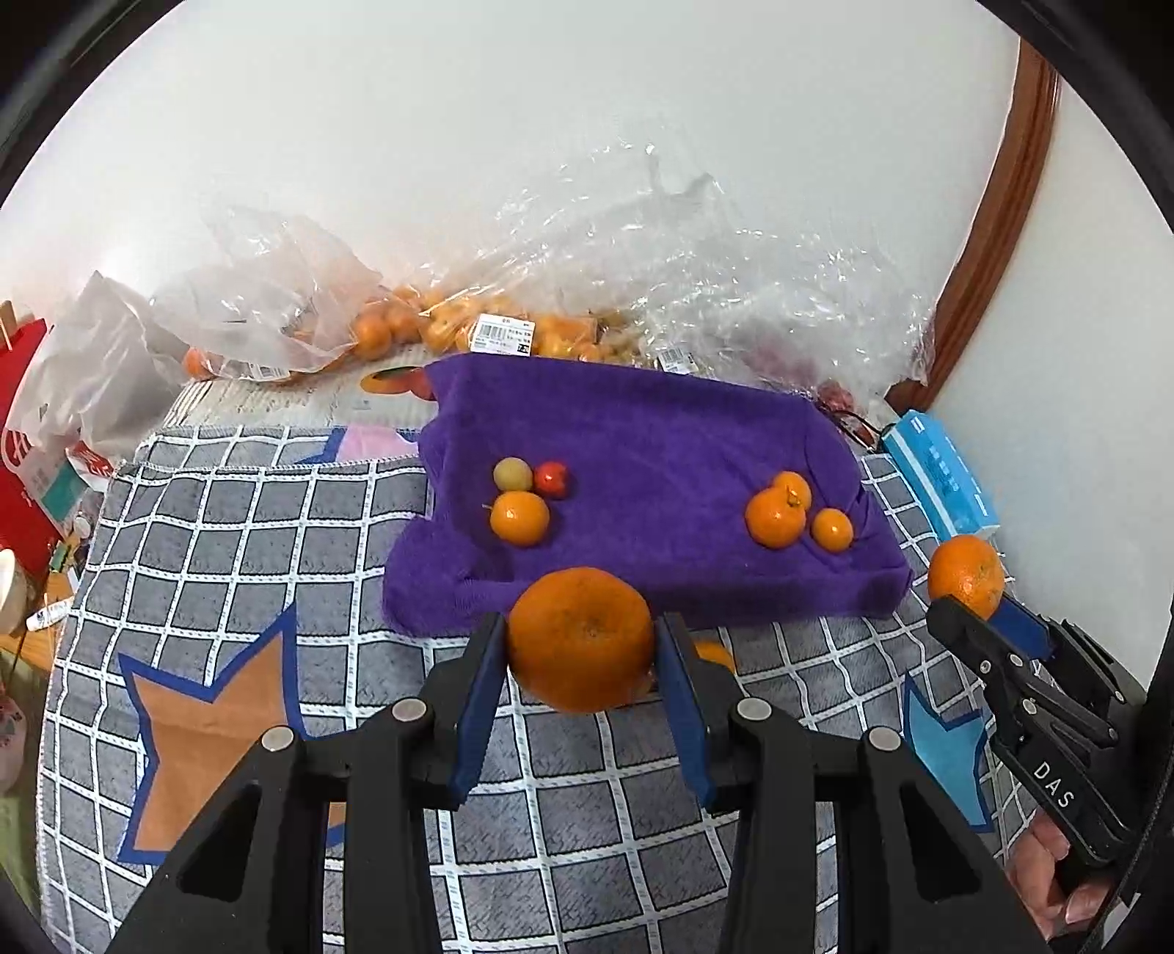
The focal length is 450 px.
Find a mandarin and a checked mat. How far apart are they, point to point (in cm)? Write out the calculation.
Mandarin: pixel (582, 638), depth ≈ 10.7 cm
Checked mat: pixel (221, 528), depth ≈ 22.5 cm
Offset in the image plane ≈ 23.2 cm
Depth offset = 22.5 - 10.7 = 11.8 cm
Distance = √(offset in the image plane² + depth offset²) = √(23.2² + 11.8²) = 26.0 cm
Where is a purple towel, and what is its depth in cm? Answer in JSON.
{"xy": [662, 442], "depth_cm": 35.4}
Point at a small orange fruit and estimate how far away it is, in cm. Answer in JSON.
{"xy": [518, 518], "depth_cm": 24.7}
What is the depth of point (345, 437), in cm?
29.2
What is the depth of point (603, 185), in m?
0.304
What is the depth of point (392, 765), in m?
0.061
